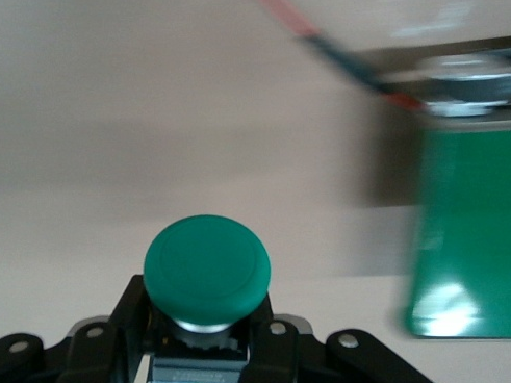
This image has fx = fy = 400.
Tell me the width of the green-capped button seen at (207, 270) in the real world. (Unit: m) 0.037 m.
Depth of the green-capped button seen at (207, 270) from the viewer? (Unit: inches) 4.6 in.
